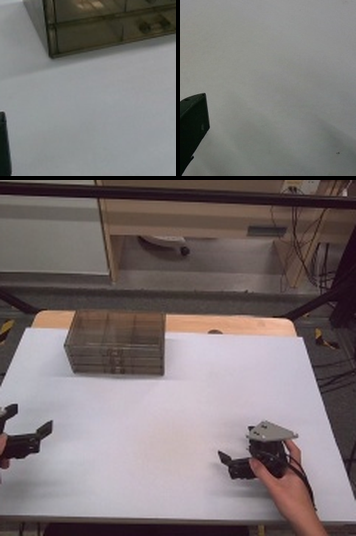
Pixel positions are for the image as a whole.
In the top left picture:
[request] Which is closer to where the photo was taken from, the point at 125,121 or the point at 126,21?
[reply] point at 125,121
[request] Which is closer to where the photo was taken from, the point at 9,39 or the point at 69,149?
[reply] point at 69,149
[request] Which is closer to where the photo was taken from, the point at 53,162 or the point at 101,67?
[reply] point at 53,162
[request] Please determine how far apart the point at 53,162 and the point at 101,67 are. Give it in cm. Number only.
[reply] 11.6
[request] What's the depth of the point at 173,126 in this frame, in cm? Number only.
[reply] 23.4
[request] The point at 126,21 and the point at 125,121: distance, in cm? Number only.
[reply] 11.5
